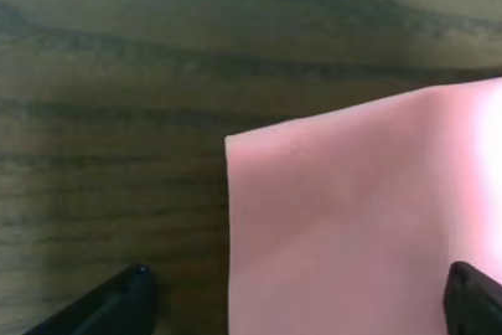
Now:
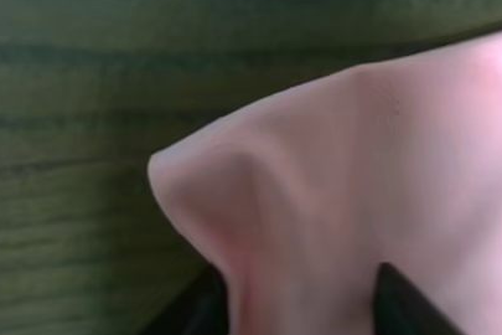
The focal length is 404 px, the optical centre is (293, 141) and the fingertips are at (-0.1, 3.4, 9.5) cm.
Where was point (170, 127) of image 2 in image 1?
[237, 127]
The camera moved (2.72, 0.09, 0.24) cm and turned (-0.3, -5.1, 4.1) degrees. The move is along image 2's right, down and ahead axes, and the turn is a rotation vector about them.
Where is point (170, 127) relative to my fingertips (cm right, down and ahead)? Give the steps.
Match in image 1: (237, 127)
Lens distortion: small
Without the rotation = (237, 127) rotated by (0.3, 5.1, -4.1) degrees = (272, 128)
Parallax in x = 272 − 170 = 102 px
Pixels from centre = 272 − 293 = -21 px
Depth = (focal length × move right − pixels from centre × move ahead) / parallax = (404 × 2.72 − (-21) × 0.24) / 102 = (1098.88 − (-5.04)) / 102 = 1103.92 / 102 = 10.8 cm
Right of the camera = (x − centre x) × depth / focal length = (170 − 293) × 10.8 / 404 = -3.3 cm
Down from the camera = (y − centre y) × depth / focal length = (127 − 141) × 10.8 / 404 = -0.4 cm
From the fingertips = (right, down, depth) − fingertips = (-3.3, -0.4, 10.8) − (-0.1, 3.4, 9.5) = (-3.2, -3.8, 1.3) cm
Is that point where the fingertips would close? no
